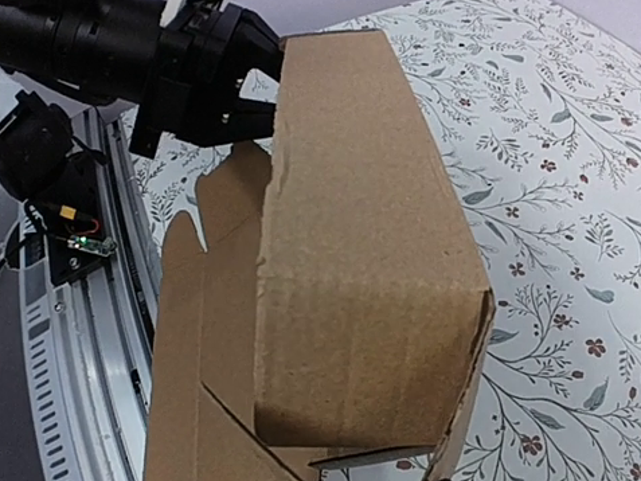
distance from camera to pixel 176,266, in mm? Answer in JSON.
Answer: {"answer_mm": 322}
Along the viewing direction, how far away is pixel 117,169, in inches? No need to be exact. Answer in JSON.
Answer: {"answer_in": 20}
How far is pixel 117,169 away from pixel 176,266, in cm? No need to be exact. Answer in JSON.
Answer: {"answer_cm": 26}
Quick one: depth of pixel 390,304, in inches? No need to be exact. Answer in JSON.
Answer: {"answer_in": 4}
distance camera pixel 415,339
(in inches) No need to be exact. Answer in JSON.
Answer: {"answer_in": 4}
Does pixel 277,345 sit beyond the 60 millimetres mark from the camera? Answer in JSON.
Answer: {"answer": true}
